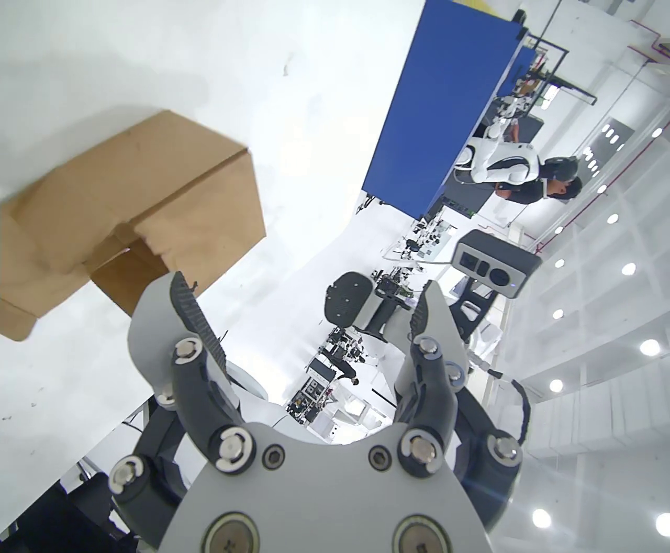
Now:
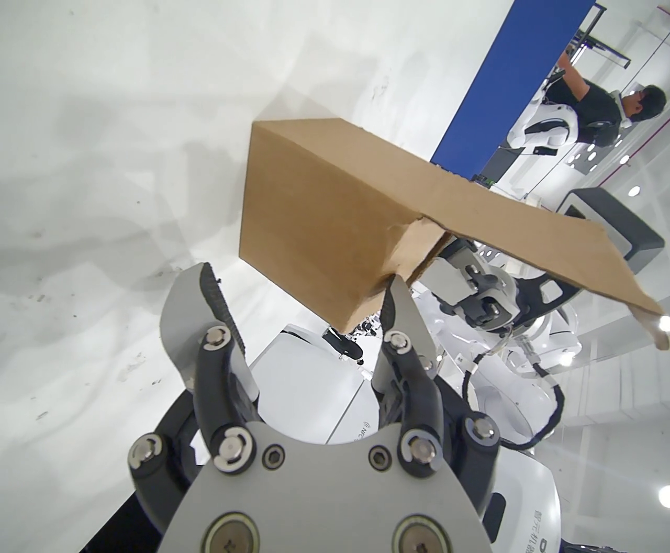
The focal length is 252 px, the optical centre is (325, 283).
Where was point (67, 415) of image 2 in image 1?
out of view
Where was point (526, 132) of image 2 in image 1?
[489, 168]
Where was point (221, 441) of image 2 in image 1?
on the gripper
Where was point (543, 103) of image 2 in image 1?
[503, 141]
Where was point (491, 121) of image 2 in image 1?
[429, 166]
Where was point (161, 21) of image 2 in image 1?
out of view
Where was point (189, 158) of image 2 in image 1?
out of view
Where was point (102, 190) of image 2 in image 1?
out of view
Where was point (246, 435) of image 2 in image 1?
on the gripper
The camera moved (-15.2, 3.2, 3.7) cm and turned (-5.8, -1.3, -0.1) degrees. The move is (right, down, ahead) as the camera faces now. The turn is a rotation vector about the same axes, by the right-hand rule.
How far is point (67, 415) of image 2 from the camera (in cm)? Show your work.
Same point in image 1: out of view, so can't triangulate
Depth by eye ≈ 10.9 cm
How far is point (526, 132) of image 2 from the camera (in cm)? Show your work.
Same point in image 1: (489, 168)
Lens distortion: too large to triangulate
Depth by eye ≈ 168.7 cm
